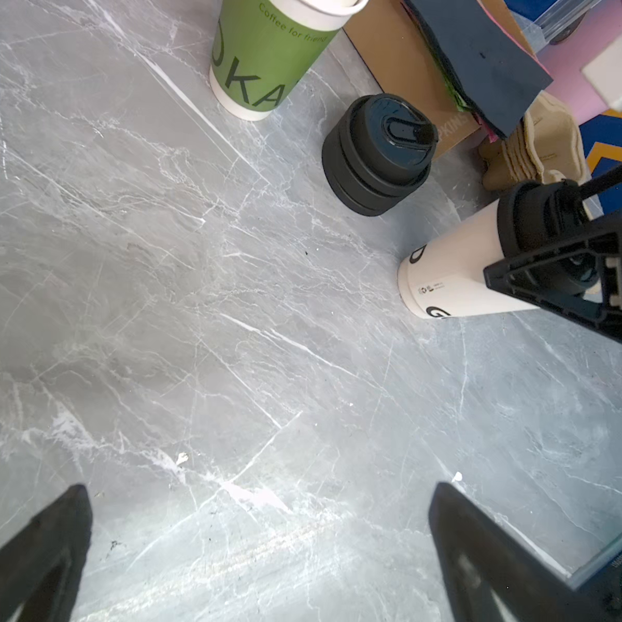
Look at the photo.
Left or right: which direction should I push the white cup at (450, 278) to close its gap with the photo's centre line? -> Left
In a horizontally flipped copy of this photo, which side would the green cup at (265, 65) be on compared with the white cup at (450, 278), left or right? -> Right
Cropping slivers off the image's upper edge, which object is lost sooner, the green cup at (265, 65) or the white cup at (450, 278)? -> The green cup
